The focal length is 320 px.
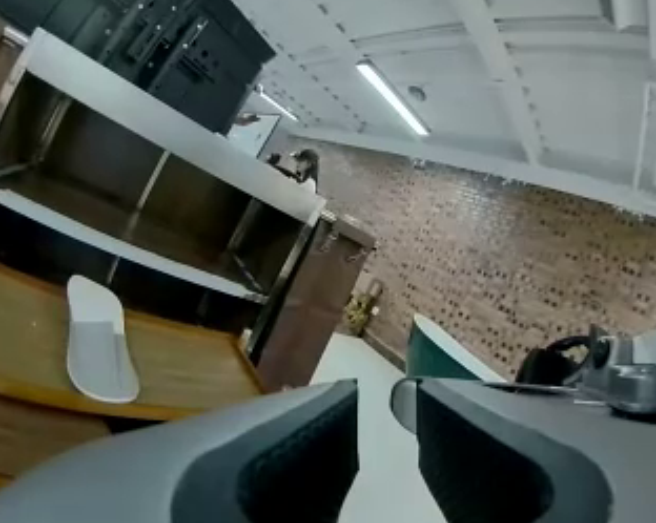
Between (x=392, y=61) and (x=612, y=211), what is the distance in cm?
296.2

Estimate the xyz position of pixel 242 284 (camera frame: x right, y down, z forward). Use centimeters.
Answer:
(-23.3, 6.4, 88.0)

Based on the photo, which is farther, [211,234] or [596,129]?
[596,129]

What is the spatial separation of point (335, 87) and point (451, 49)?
101.13 inches

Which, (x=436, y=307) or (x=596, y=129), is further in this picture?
(x=436, y=307)

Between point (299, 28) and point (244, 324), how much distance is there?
3.95 meters

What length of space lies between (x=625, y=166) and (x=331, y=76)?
410.8 cm

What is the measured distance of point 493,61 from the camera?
203.5cm

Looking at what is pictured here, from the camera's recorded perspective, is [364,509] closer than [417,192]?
Yes

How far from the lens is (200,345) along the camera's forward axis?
73.5 cm

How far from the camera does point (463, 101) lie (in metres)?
3.16

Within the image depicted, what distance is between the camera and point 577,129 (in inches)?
92.27

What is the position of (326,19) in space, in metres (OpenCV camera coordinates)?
(-0.109, -2.684, 2.996)

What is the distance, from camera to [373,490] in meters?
1.58

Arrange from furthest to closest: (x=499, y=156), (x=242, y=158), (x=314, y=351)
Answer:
(x=499, y=156) > (x=314, y=351) > (x=242, y=158)

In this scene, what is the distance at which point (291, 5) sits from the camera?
9.908ft

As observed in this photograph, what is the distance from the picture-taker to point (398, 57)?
303.0cm

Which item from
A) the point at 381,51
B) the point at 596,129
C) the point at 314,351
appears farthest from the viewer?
the point at 381,51

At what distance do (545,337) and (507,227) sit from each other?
50.10 inches

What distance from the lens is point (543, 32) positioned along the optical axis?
1.63m

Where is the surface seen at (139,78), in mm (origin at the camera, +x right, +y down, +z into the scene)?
(-729, -656, 1026)

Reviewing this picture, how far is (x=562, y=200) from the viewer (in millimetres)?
2799

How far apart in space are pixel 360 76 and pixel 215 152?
13.022ft
